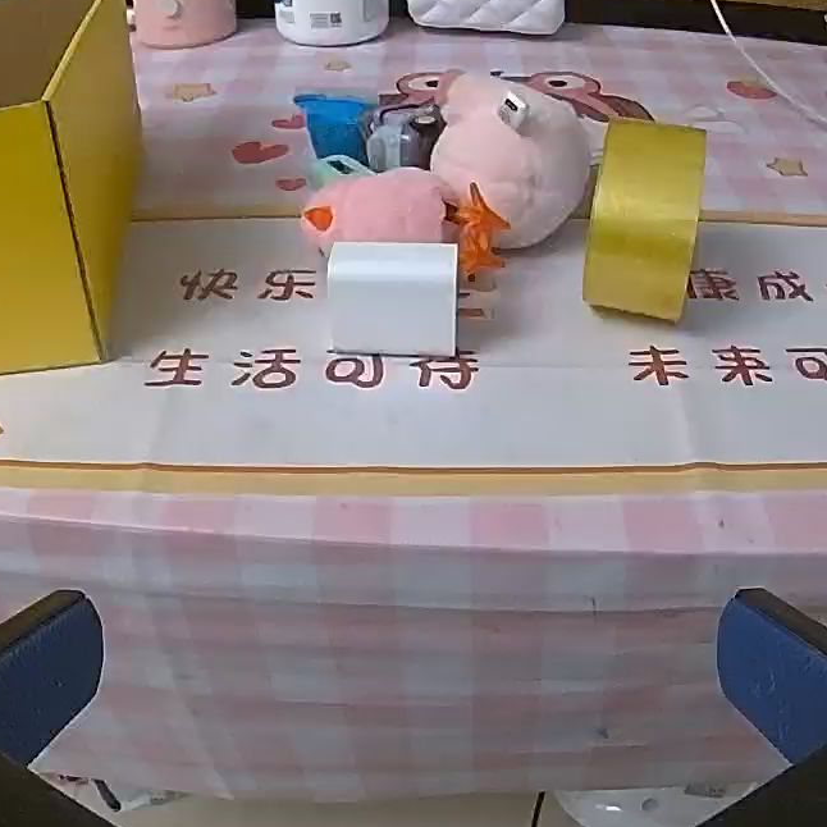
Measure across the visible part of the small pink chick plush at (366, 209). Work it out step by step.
Real size ≈ 6.6 cm
Edge pixels: (300, 216), (446, 201)
Size in pixels = √((446 - 300)² + (216 - 201)²) = 147 px
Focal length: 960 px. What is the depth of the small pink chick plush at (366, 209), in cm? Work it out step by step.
Distance = focal length · real size / size in pixels = 960 · 6.6 / 147 = 43.1 cm
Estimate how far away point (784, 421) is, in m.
0.36
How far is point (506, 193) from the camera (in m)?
0.43
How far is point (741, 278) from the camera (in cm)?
44.3
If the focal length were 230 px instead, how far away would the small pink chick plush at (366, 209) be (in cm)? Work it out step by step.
Distance = focal length · real size / size in pixels = 230 · 6.6 / 147 = 10.3 cm
